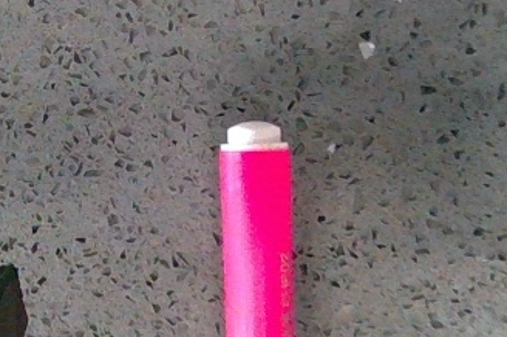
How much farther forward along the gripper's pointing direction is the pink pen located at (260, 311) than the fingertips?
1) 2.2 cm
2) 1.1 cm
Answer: 1)
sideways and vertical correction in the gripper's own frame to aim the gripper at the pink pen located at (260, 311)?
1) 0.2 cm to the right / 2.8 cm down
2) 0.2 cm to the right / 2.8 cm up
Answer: 1)
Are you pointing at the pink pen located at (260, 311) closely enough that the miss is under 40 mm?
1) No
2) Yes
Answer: 2)
